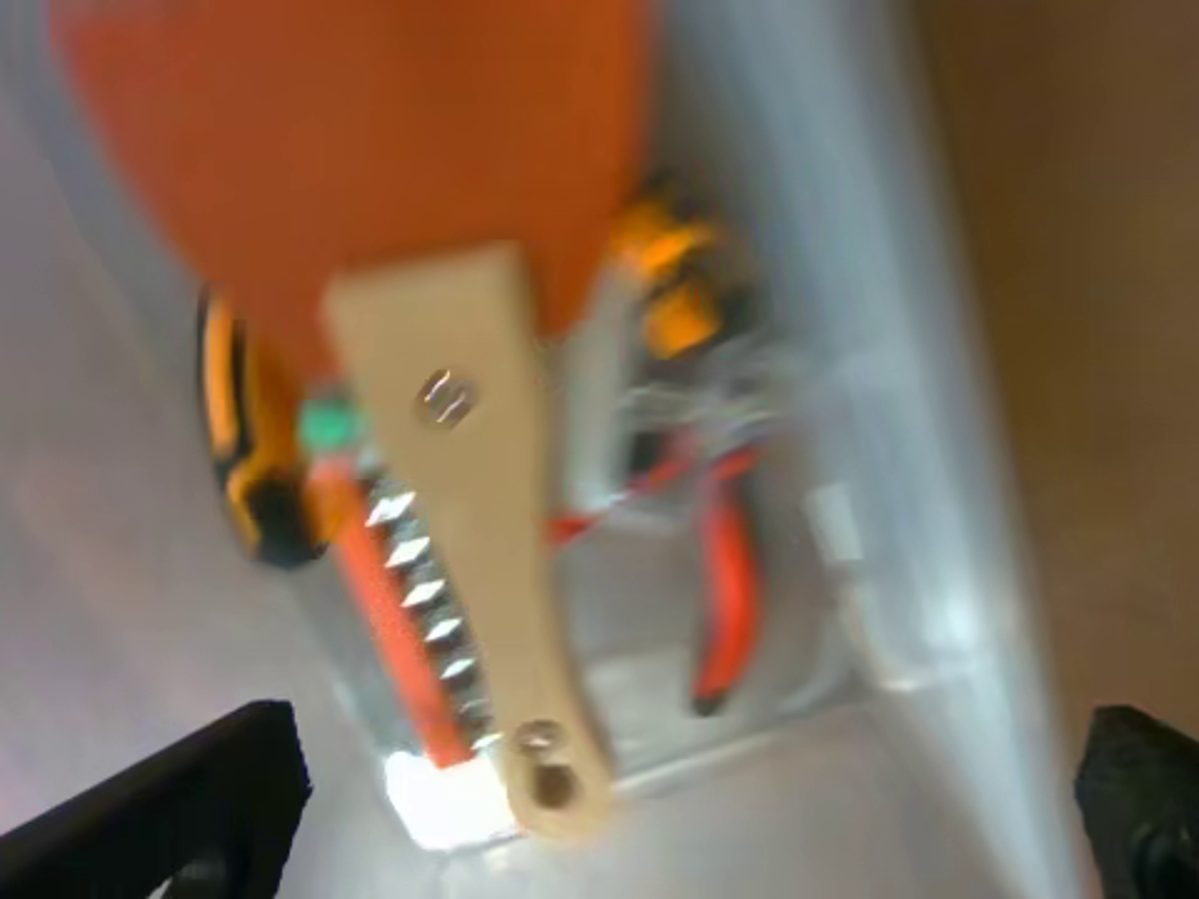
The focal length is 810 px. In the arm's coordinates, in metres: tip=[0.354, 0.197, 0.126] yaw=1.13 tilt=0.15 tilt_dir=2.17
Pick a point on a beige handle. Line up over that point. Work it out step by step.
Beige handle: pixel (425, 315)
Going straight down, the gripper lands at: (647, 441)
Error right in the image ~ -0.042 m
Error up in the image ~ 0.041 m
Image right, in the arm's axes = (cos(yaw), sin(yaw)) = (cos(1.13), sin(1.13)) = (0.427, 0.904)
Image up, in the arm's axes = (-sin(yaw), cos(yaw)) = (-0.904, 0.427)
Move = error right * image right + error up * image up = -0.042 * (0.427, 0.904) + 0.041 * (-0.904, 0.427) = (-0.055, -0.020) m
New position = tip + move = (0.354, 0.197) + (-0.055, -0.020) = (0.299, 0.177) m
Distance to move = sqrt((-0.055)**2 + (-0.020)**2) = 0.059 m
Lined up already (within 0.02 m)? 0.059 >= 0.02, so no
